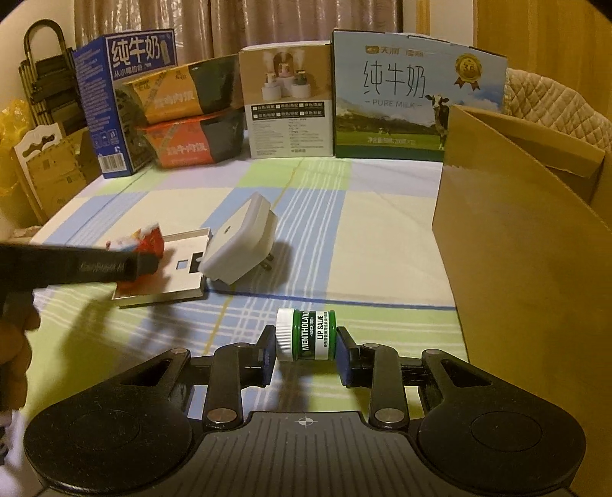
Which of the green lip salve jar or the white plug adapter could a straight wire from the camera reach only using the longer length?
the white plug adapter
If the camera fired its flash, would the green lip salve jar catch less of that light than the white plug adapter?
no
